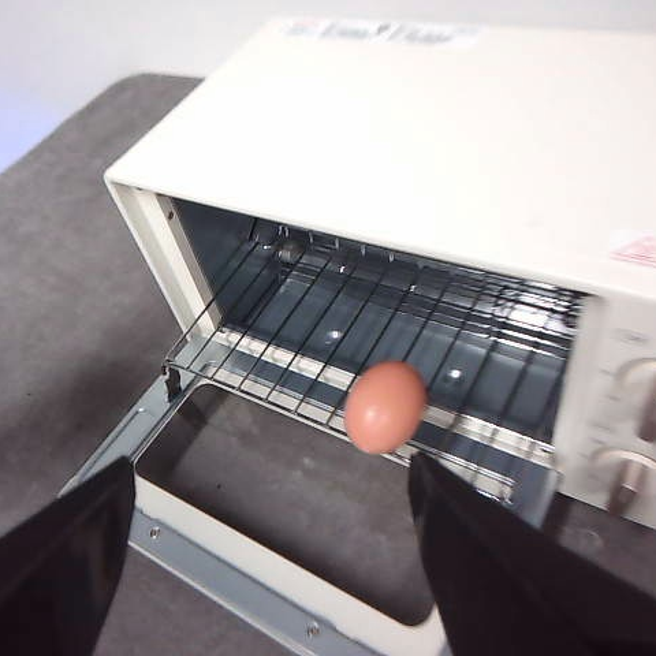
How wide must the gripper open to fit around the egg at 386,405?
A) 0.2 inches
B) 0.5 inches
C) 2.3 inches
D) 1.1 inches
C)
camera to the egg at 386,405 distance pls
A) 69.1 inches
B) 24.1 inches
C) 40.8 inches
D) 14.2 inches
D)
